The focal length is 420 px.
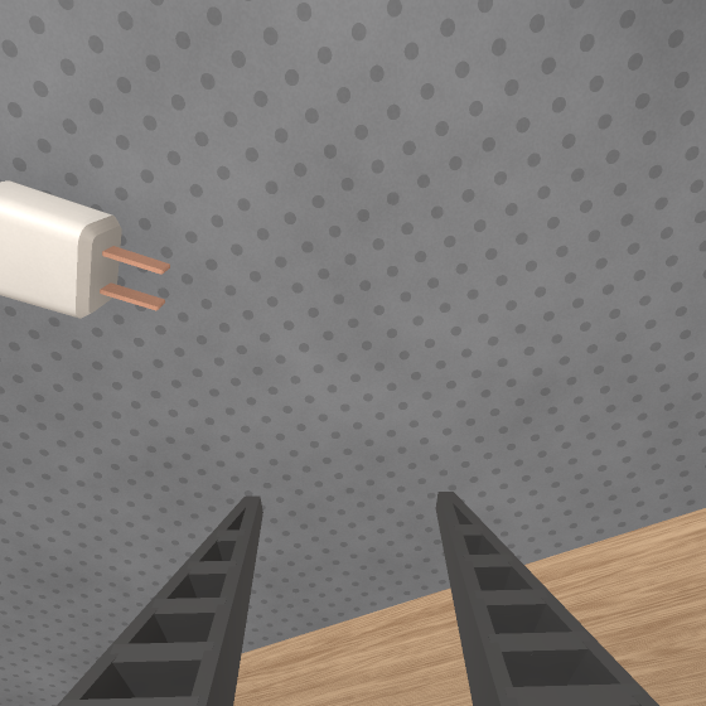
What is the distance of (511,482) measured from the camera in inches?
7.46

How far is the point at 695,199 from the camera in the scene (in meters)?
0.131

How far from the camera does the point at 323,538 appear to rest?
20.8cm

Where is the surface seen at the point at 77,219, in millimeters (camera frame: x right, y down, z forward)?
(-77, -37, 117)

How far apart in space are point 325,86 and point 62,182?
0.086m

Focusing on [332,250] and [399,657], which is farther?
[399,657]

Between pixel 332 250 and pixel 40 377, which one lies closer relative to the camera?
pixel 332 250

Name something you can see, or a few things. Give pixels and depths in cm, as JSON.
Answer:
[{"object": "charger", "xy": [64, 254], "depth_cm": 11.6}]

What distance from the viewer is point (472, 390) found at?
0.542 ft

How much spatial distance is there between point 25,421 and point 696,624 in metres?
2.077

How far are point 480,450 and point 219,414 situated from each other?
0.366 ft

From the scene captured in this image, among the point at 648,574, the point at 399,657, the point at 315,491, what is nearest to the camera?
the point at 315,491

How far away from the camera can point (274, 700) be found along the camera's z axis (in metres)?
1.725

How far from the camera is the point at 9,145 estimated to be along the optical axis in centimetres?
12.3

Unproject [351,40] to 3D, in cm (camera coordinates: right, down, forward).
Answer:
(-0.1, -8.3, 11.1)

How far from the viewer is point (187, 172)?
4.99 inches

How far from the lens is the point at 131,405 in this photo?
0.169 m

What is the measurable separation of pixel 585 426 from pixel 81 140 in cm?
20.7
